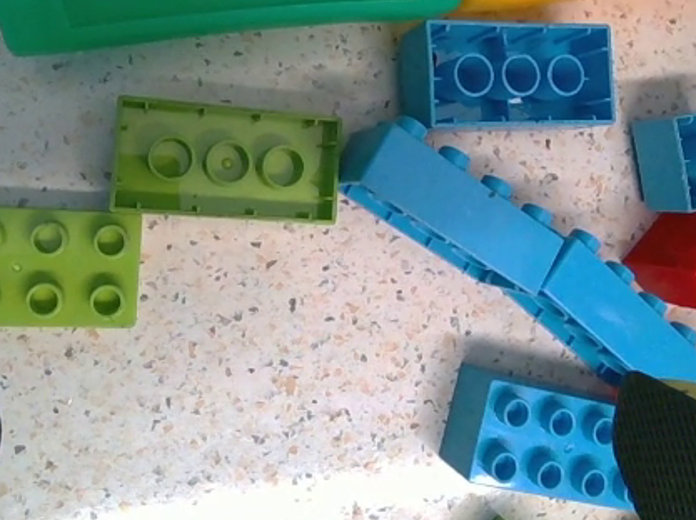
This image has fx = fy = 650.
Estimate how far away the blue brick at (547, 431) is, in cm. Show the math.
Actual size ≈ 3.2 cm
Opposite edges: (533, 493), (558, 390)
Size in the image = √((558 - 533)² + (493 - 390)²) = 106 px
Depth = focal length × actual size / size in the image = 650 × 3.2 / 106 = 19.6 cm
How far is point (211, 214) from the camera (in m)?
0.183
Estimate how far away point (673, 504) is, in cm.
8.1
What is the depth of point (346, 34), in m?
0.206
